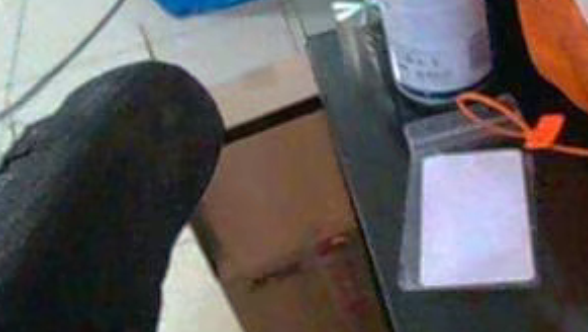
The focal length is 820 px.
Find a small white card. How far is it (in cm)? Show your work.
Position in the image: (475, 211)
Edges: (421, 218), (528, 218)
Size in pixels = 528 − 421 = 107 px
Real size ≈ 5.0 cm
Distance from the camera = focal length × real size ÷ size in pixels = 820 × 5.0 ÷ 107 = 38.3 cm
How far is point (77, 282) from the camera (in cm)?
6.9
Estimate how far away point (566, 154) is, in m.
0.405
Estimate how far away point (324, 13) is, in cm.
54.3
